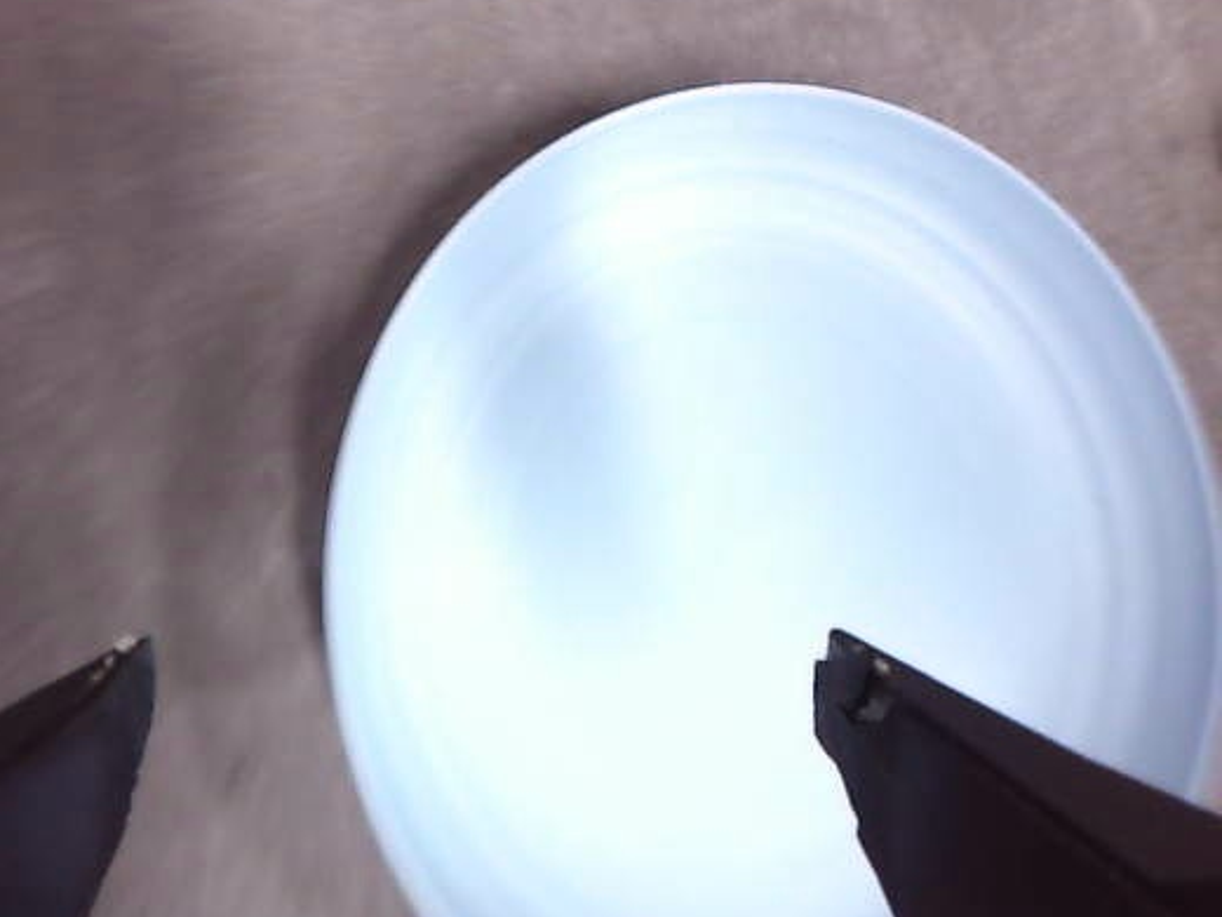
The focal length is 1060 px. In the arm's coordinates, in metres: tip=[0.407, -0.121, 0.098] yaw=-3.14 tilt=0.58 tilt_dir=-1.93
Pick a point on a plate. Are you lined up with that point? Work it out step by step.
Plate: pixel (776, 572)
Spot straight below the gripper: (394, 663)
Offset right in the picture ≈ 0.088 m
Offset up in the picture ≈ 0.019 m
Picture right, in the arm's axes = (cos(yaw), sin(yaw)) = (cos(-3.14), sin(-3.14)) = (-1.000, -0.002)
Picture up, in the arm's axes = (-sin(yaw), cos(yaw)) = (0.002, -1.000)
Move = offset right × picture right + offset up × picture up = 0.088 × (-1.000, -0.002) + 0.019 × (0.002, -1.000) = (-0.088, -0.019) m
Goal = tip + move = (0.407, -0.121) + (-0.088, -0.019) = (0.319, -0.140) m
Distance to move = √((-0.088)² + (-0.019)²) = 0.090 m
Lined up (within 0.02 m)? 0.090 ≥ 0.02, so no
